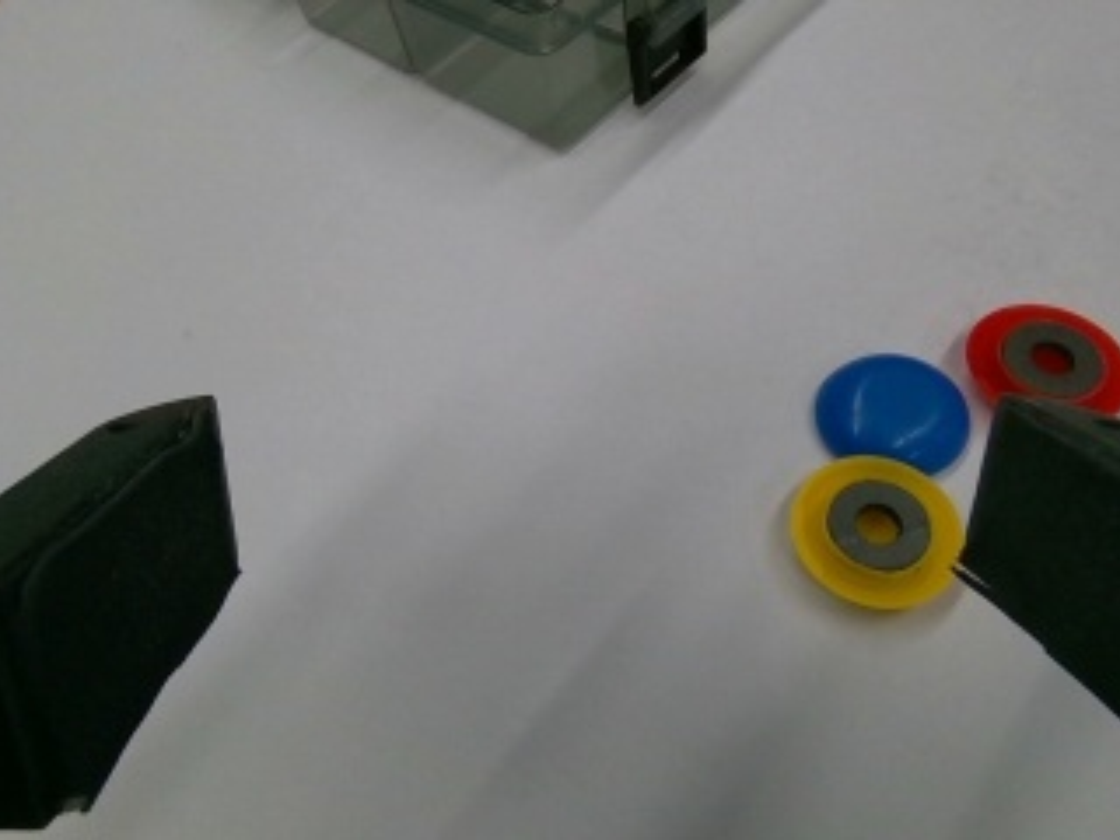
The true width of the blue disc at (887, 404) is 1.1 in.
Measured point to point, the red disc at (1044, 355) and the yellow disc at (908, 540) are 2.0 in apart.
